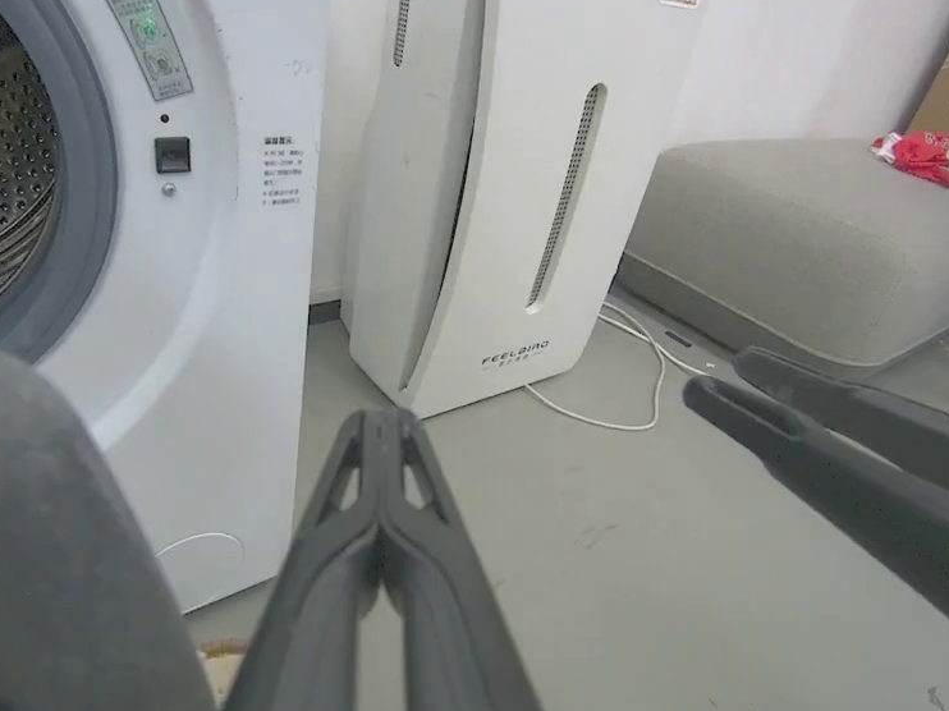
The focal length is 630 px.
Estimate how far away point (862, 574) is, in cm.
83.3
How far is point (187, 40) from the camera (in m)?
0.354
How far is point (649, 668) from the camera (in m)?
0.684
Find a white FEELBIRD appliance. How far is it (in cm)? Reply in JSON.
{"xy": [545, 31], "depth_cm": 65.4}
